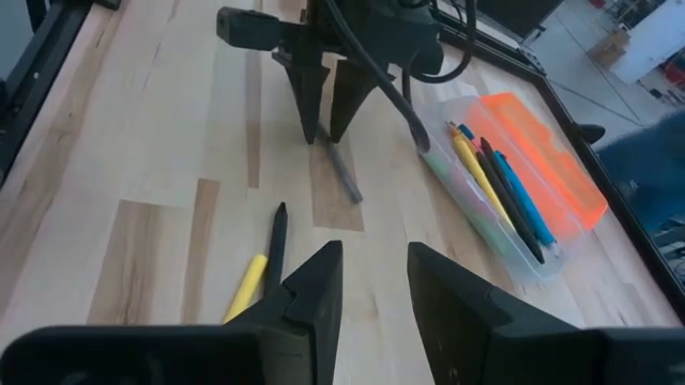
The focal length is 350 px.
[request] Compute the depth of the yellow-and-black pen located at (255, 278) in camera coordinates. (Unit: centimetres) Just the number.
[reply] 22.1
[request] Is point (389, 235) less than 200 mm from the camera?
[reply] no
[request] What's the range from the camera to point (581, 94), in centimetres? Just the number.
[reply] 365.2
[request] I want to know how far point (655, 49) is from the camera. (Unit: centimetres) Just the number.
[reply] 408.4
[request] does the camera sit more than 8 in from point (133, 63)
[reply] yes
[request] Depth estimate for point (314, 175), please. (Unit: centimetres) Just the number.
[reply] 30.0
